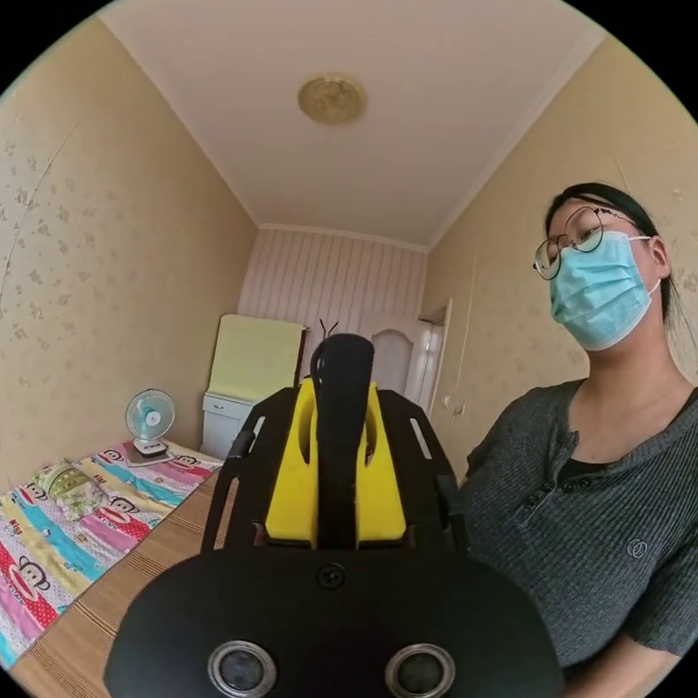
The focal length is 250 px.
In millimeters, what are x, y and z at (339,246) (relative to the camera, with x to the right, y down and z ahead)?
(-103, -1152, 2670)

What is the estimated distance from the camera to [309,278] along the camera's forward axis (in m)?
2.620

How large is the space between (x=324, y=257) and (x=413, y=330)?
1.253 metres

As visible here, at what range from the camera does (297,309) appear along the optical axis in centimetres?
258.9

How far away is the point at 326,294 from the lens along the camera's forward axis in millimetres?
2620

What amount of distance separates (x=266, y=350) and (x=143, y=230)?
146.9 centimetres

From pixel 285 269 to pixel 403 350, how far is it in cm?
155.3

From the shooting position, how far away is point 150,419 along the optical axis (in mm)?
1147

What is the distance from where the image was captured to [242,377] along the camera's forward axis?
222.5cm

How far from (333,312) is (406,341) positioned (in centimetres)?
84.2

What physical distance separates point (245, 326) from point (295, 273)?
801mm

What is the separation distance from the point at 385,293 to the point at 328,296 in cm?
61.5

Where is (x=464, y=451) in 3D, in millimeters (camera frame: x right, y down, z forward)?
(677, 574, 1253)

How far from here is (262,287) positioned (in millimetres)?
2582

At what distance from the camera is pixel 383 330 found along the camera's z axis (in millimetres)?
2639

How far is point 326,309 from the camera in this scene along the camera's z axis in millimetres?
2609

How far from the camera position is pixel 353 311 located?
262.9 centimetres

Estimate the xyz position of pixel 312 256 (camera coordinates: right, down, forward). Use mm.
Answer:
(-400, -1023, 2641)
